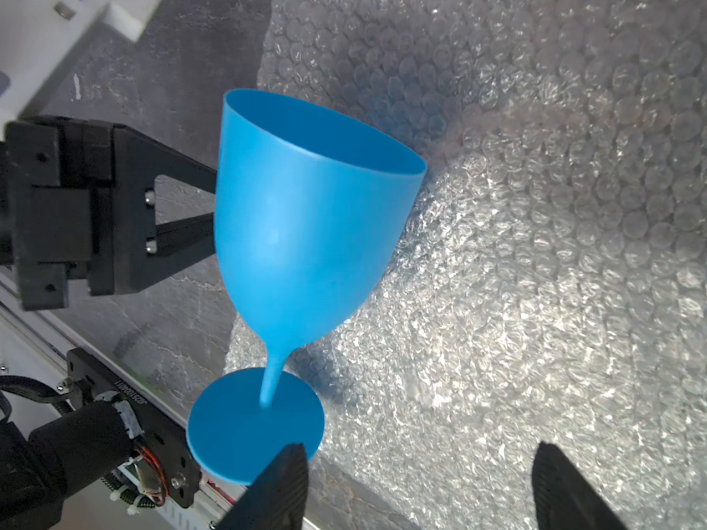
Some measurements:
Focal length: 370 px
**Point [628, 113] is it farther from camera than point [487, 401]?**
No.

**Point [431, 229] is it farther from camera than point [162, 333]?**
No.

**Is point [501, 513] nearer than 80 millimeters to the camera or not?**
No.

**What's the camera depth reading for point [116, 184]? (in millimetres) Roughly is fine. Tell me briefly.**
The depth at point [116, 184] is 175 millimeters.

**Please report the distance between the lens and point [500, 298]. (in millimetres) Roughly is fine. Tell me briefly.**
Point [500, 298] is at a depth of 174 millimeters.

**Can you estimate how far point [628, 113] is from point [501, 513]? (in millimetres) Roughly is fine. Tell me briefly.**
The 3D distance between point [501, 513] and point [628, 113] comes to 198 millimeters.

